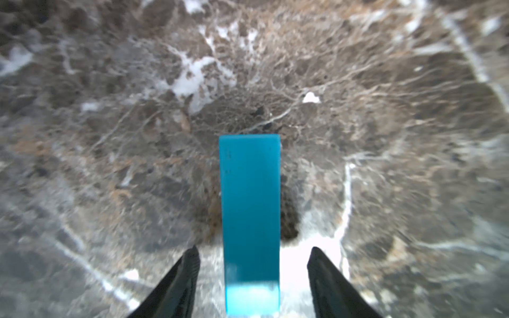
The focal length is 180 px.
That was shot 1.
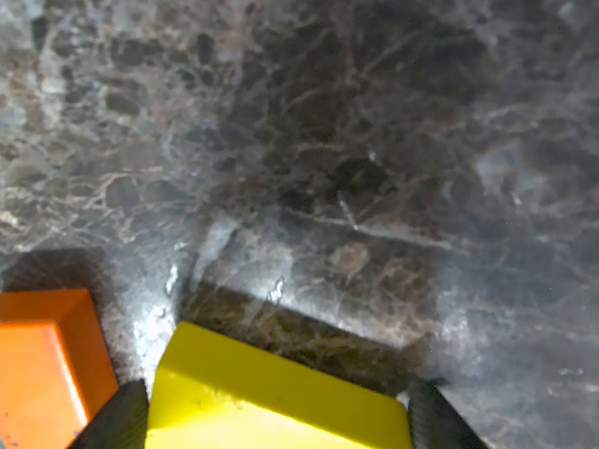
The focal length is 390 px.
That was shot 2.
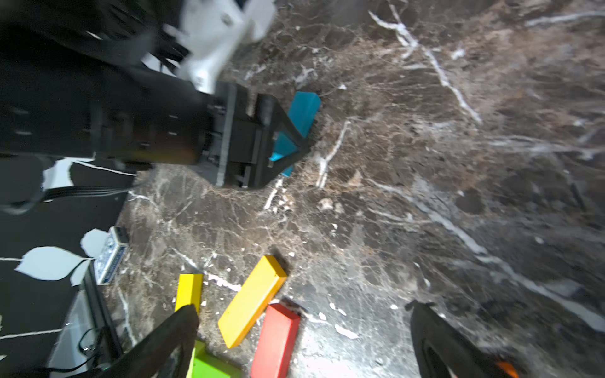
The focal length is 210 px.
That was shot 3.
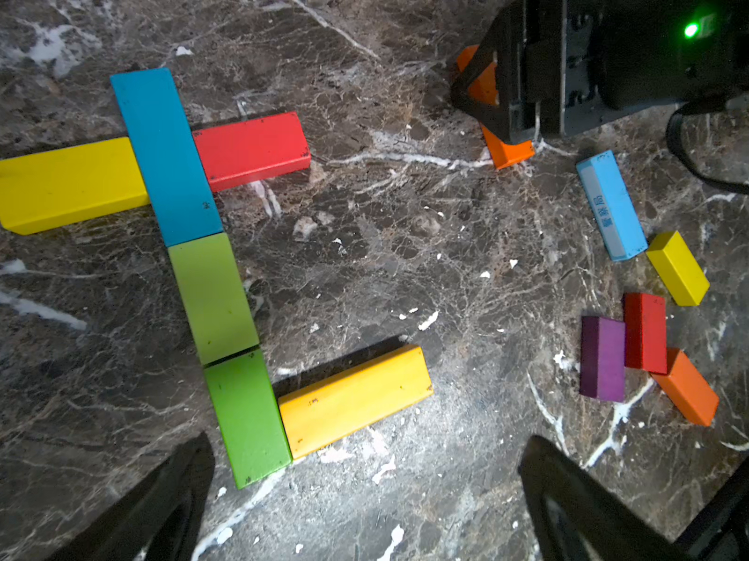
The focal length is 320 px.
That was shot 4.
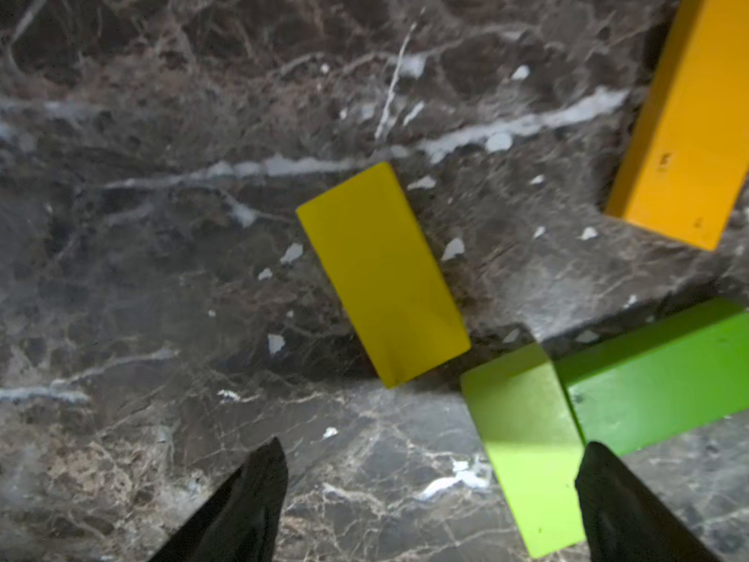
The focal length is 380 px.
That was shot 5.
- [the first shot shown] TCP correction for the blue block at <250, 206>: 0.0 cm left and 2.8 cm up.
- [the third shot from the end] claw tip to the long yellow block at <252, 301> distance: 13.4 cm.
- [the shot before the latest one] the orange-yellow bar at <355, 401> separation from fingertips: 8.8 cm.
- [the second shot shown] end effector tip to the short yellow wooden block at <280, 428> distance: 0.8 cm.
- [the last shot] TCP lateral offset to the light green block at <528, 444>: 3.3 cm right.
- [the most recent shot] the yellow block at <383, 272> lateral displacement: 1.2 cm left.
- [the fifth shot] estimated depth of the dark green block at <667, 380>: 11.8 cm.
